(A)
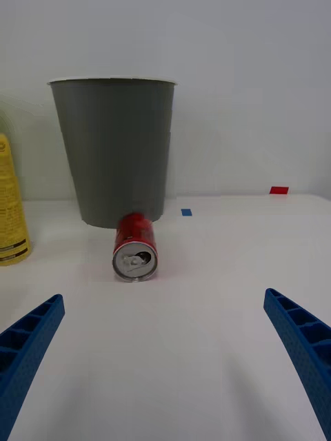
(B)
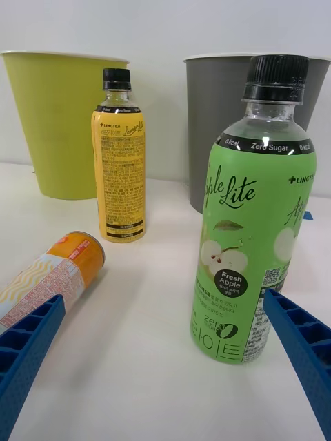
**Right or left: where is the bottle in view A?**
left

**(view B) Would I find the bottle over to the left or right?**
right

